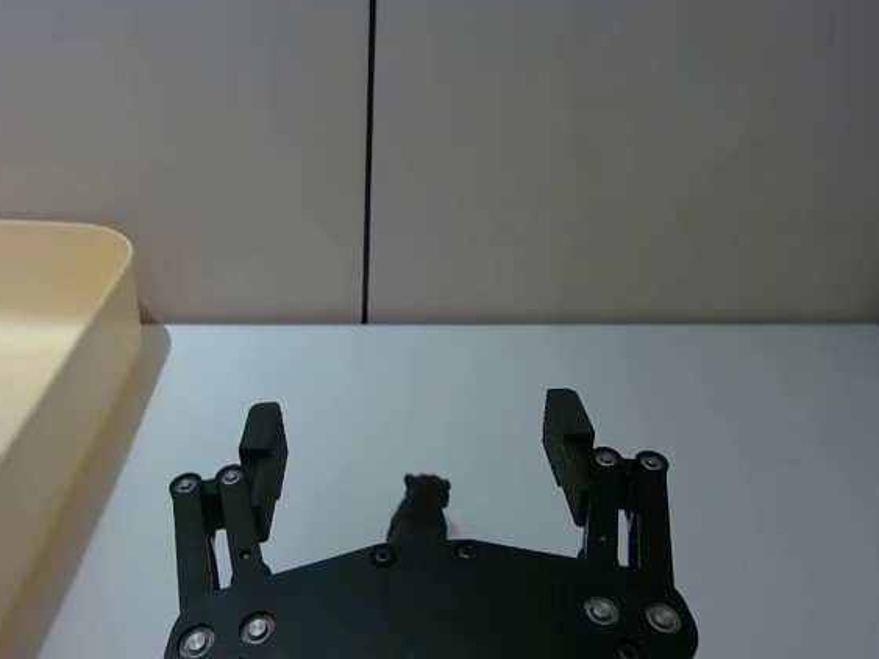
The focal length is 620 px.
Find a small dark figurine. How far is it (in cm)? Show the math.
Location: (420, 519)
Endpoints: (397, 509), (442, 513)
Apparent size = √((442 - 397)² + (513 - 509)²) = 45 px
Actual size ≈ 2.1 cm
Depth = focal length · actual size / apparent size = 620 · 2.1 / 45 = 28.9 cm
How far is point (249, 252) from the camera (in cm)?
43.4
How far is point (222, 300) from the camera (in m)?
0.454
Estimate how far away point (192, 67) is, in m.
0.361
